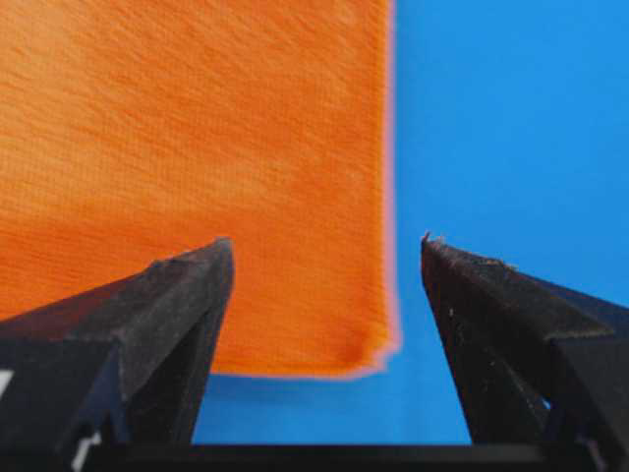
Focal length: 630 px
Which one's further back, the point at x=73, y=350 or the point at x=531, y=177?
The point at x=531, y=177.
What's the z-distance of the point at x=351, y=207 from the camera? Round it. Spell it out.
Twenty-two centimetres.
From this vantage point, how far off is the point at x=251, y=223? Round it. Spell it out.
Twenty-one centimetres.
